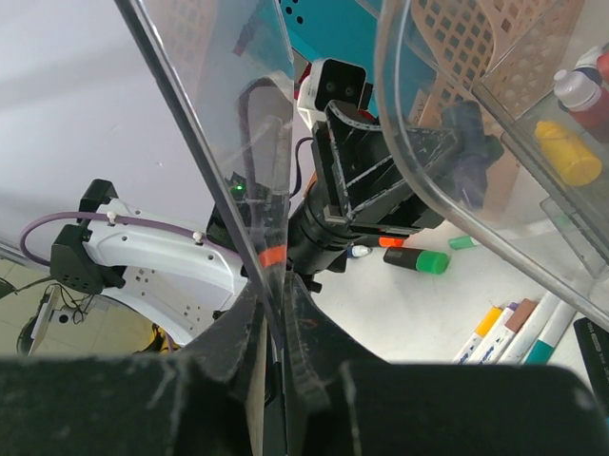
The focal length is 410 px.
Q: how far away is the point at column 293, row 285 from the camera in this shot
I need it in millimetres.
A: 125 millimetres
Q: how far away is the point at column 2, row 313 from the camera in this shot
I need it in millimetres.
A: 1873 millimetres
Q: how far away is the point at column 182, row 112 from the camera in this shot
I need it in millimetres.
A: 74 millimetres
